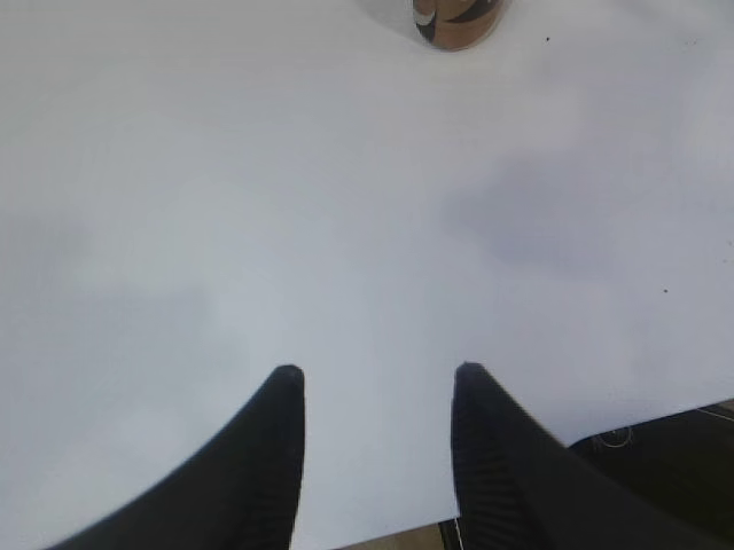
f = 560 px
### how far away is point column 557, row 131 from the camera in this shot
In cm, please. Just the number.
36.8

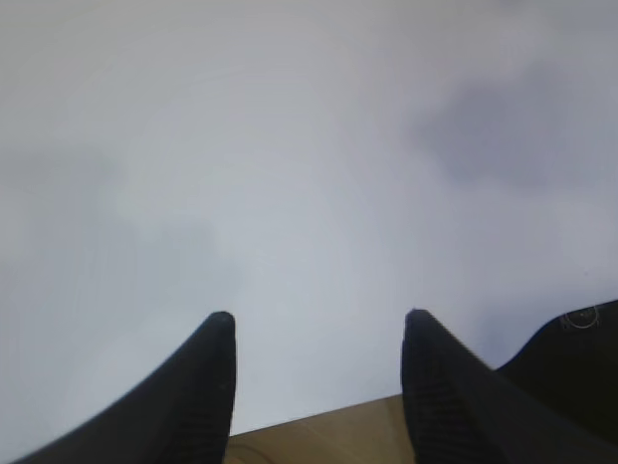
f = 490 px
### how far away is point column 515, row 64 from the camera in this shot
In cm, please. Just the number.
33.5

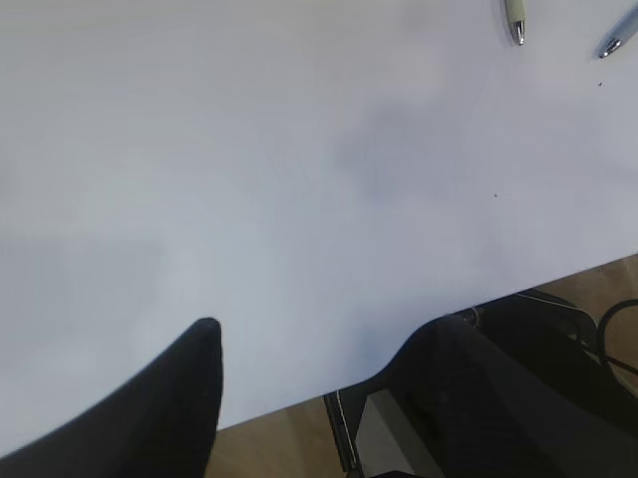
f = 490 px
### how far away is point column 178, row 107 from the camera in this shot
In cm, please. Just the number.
35.2

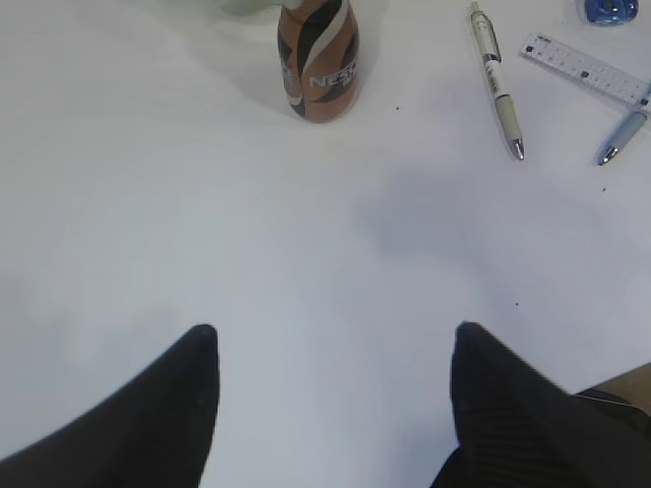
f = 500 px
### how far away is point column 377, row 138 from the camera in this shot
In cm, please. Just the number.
40.8

